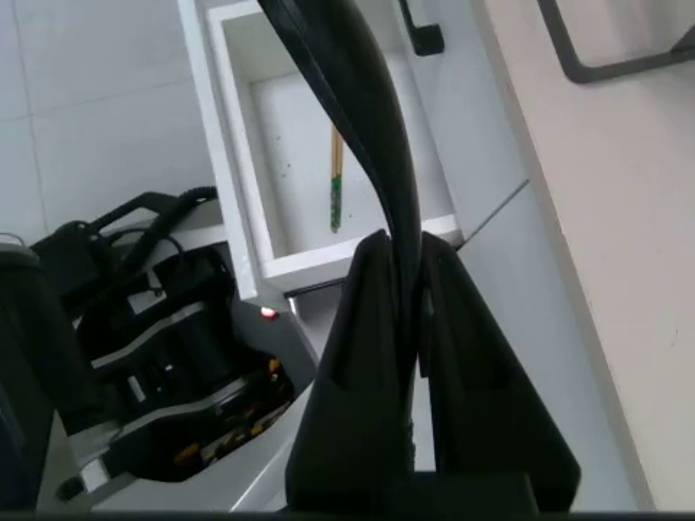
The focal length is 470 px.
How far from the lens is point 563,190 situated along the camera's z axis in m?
0.214

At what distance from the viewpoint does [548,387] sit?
1.045 ft

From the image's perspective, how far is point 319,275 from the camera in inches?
21.91

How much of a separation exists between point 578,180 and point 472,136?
0.145 metres

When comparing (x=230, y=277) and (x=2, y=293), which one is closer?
(x=2, y=293)

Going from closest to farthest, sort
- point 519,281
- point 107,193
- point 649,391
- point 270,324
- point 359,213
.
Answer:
point 649,391, point 519,281, point 359,213, point 270,324, point 107,193

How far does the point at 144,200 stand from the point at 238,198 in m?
0.436

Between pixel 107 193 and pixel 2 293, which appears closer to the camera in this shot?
pixel 2 293

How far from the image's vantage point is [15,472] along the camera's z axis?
256 millimetres

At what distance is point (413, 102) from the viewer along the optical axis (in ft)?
2.133

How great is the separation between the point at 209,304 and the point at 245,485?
0.297 meters

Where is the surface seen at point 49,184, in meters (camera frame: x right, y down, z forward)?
(-0.678, -0.173, 1.100)

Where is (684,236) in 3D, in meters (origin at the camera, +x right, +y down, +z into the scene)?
(0.155, -0.011, 0.209)

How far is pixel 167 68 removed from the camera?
1106 mm

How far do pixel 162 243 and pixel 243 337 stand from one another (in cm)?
20.6

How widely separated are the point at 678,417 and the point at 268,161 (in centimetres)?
56.9

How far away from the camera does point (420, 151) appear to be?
0.643 metres

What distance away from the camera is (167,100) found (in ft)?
3.592

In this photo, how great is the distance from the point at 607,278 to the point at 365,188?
45.9 centimetres

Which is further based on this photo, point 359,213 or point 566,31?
point 359,213

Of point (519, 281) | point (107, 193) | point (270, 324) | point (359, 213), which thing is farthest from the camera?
point (107, 193)

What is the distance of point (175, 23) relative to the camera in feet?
3.685

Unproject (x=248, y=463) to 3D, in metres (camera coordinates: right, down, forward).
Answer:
(-0.153, 0.315, 0.734)
